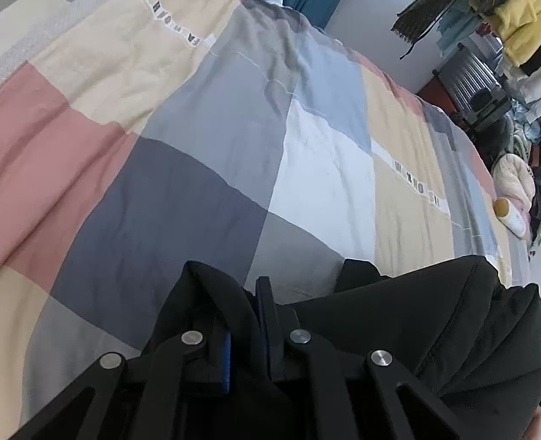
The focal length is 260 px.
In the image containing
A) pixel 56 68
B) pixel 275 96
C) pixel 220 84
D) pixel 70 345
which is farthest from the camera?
pixel 275 96

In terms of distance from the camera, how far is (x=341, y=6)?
1.34 metres

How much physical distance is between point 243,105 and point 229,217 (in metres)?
0.14

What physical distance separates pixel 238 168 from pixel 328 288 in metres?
0.16

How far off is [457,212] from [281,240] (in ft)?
1.45

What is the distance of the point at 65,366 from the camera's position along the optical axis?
0.13 m

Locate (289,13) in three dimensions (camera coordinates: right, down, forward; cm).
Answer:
(6.0, -48.6, 48.7)

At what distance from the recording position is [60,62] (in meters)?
0.17

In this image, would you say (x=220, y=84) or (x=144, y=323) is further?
(x=220, y=84)

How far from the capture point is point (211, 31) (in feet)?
1.09

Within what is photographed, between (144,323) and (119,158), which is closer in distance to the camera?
(144,323)

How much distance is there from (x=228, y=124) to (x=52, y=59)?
218mm

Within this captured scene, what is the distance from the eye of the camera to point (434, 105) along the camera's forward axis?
5.144ft

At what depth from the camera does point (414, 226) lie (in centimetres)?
38.9

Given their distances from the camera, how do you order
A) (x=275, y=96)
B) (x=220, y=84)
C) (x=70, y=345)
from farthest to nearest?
(x=275, y=96), (x=220, y=84), (x=70, y=345)

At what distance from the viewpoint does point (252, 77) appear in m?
0.32

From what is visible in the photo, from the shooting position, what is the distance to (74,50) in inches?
7.13

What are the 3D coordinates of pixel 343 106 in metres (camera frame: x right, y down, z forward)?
(0.124, -0.186, 0.398)

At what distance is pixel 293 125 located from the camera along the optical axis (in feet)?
1.09

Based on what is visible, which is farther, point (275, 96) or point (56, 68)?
point (275, 96)

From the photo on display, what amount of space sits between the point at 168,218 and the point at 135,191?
4.2 cm

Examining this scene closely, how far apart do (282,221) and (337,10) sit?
188.5 centimetres

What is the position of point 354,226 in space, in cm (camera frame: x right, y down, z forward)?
(10.7, 0.8, 32.7)
